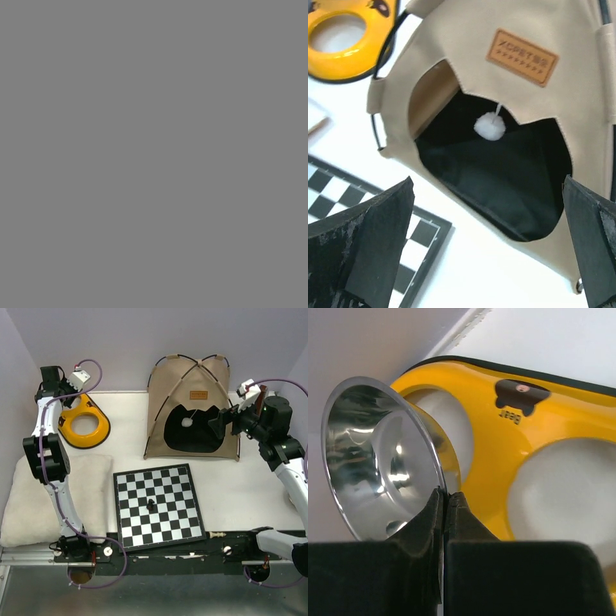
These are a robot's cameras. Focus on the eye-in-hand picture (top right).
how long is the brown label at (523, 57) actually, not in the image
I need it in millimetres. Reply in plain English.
From one end to the other, the brown label at (523, 57) is roughly 64 mm.
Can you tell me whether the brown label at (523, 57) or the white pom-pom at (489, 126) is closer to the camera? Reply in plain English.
In the comparison between the brown label at (523, 57) and the white pom-pom at (489, 126), the closer to the camera is the brown label.
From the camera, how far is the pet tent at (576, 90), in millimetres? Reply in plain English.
The range from the camera to the pet tent at (576, 90) is 224 mm.
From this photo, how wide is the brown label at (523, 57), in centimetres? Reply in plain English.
The estimated width of the brown label at (523, 57) is 3.0 cm.
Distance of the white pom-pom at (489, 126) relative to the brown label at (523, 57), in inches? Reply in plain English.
The estimated distance from the white pom-pom at (489, 126) to the brown label at (523, 57) is 5.3 in.
